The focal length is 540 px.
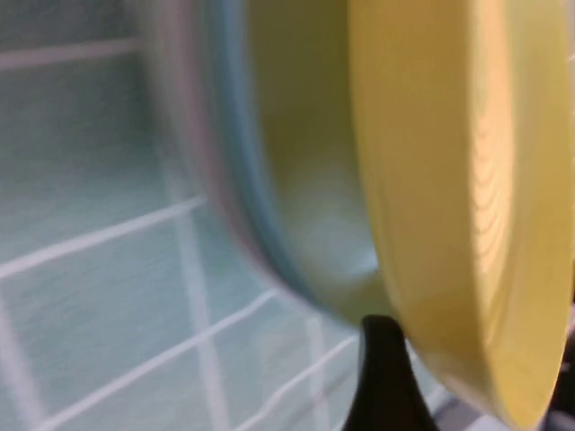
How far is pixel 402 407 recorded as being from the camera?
0.079 meters

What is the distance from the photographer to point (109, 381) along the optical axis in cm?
13.2

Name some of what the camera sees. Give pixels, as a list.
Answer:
- blue plate (247, 180)

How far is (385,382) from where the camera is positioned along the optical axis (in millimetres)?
86

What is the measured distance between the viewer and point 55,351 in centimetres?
11.9

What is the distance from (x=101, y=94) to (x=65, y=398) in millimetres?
68

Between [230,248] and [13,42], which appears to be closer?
[13,42]

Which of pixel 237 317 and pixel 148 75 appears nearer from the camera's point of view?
pixel 148 75

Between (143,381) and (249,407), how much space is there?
1.84 inches

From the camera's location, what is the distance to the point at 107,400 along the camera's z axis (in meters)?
0.133

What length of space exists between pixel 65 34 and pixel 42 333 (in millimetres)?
61

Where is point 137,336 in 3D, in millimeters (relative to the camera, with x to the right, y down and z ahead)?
(-38, 28, 135)

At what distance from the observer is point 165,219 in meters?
0.134

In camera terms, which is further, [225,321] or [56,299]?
[225,321]

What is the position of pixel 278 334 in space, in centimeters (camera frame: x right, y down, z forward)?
(-0.4, 3.7, 17.8)

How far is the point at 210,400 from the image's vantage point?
0.529 feet

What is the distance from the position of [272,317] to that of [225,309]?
2.2 centimetres

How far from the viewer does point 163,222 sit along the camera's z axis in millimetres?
134
